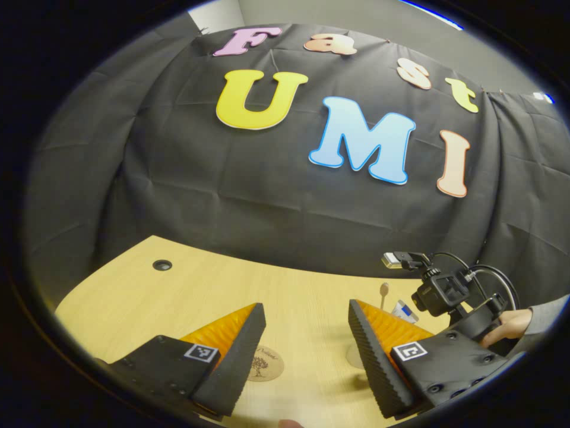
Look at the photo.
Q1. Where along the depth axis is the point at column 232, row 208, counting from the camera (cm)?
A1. Close to 74.4 centimetres.

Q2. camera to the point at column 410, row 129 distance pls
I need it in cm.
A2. The depth is 63.7 centimetres.

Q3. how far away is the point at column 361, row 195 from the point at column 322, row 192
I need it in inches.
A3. Straight line: 6.2 inches.

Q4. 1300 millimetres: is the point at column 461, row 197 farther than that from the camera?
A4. No.

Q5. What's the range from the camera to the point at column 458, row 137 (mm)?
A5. 592 millimetres or so.

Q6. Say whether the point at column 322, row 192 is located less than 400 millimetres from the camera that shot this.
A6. No.

